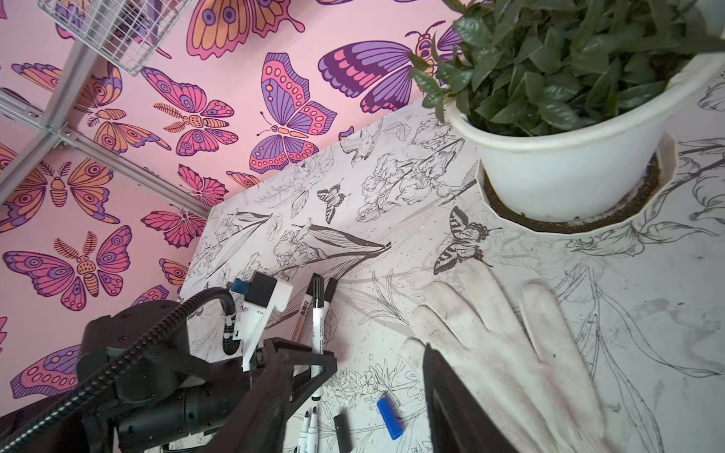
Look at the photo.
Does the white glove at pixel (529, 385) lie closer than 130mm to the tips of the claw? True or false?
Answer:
False.
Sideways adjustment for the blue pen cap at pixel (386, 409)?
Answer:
Maybe 3.1cm to the right.
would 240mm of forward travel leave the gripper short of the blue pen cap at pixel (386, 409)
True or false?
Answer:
False.
